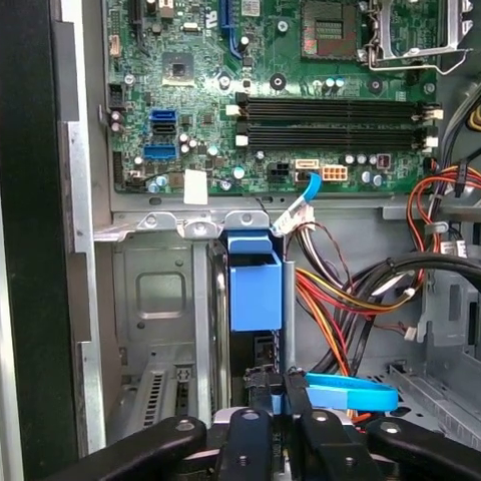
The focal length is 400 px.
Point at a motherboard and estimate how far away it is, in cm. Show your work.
Location: (256, 94)
Opposite edges: (107, 97), (435, 97)
Span in pixels = 435 − 107 = 328 px
Real span ≈ 24.5 cm
Distance = focal length × real span ÷ span in pixels = 400 × 24.5 ÷ 328 = 29.9 cm
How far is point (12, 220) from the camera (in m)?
0.128
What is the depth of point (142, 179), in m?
0.281
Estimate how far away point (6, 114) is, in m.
0.125
